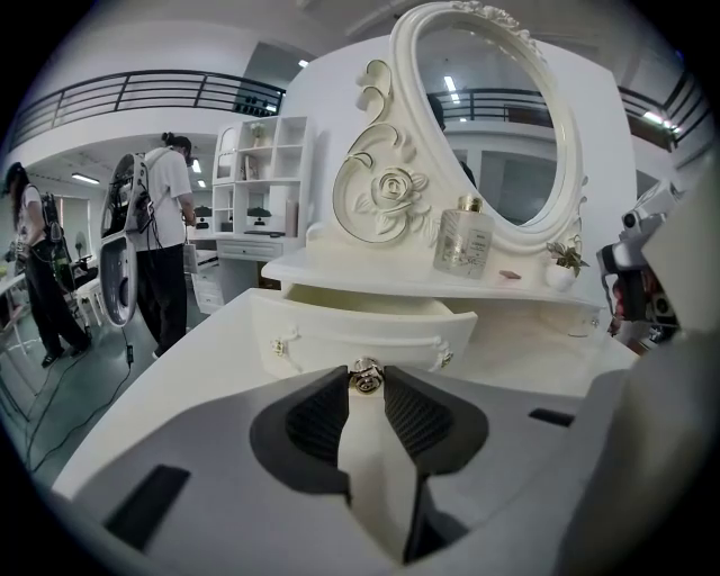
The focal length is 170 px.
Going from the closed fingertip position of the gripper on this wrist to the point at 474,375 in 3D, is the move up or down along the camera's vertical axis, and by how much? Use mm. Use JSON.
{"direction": "down", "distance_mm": 44}

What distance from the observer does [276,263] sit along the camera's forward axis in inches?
5.54

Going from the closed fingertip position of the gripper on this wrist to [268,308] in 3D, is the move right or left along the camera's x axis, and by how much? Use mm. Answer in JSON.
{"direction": "left", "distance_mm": 78}

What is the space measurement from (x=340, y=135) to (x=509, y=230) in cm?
186.9

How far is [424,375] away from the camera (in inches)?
3.73

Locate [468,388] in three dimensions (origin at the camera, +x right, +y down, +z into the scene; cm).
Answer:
(5.4, 5.2, 7.0)

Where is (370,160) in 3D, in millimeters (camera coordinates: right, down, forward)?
(12, -182, 212)

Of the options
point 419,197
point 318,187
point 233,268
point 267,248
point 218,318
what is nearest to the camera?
point 218,318

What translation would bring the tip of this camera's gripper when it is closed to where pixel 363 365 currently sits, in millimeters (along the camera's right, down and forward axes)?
(-7, 3, 4)

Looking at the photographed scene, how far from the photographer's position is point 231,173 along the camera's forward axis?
119.8cm

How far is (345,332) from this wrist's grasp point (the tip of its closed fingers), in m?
0.029

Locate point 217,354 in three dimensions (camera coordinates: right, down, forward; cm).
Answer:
(-15.0, 7.2, 13.7)

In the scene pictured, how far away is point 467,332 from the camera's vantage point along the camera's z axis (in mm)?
123

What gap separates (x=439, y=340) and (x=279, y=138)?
1.904 m

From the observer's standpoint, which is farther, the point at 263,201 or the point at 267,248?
the point at 263,201

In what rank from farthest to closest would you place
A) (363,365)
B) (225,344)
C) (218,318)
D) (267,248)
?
1. (267,248)
2. (218,318)
3. (225,344)
4. (363,365)

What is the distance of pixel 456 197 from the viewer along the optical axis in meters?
0.225

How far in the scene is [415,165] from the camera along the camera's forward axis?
217 mm

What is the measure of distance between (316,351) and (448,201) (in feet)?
0.894

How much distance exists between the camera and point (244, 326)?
0.191m

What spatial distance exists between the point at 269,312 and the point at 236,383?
0.077 m

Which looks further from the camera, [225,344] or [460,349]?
[225,344]

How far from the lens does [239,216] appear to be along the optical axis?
1431 mm

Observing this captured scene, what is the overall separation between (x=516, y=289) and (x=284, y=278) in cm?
26.8

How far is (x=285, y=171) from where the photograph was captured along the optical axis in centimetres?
137.6

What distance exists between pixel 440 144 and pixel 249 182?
1.807 meters

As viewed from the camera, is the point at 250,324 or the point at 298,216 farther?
the point at 298,216
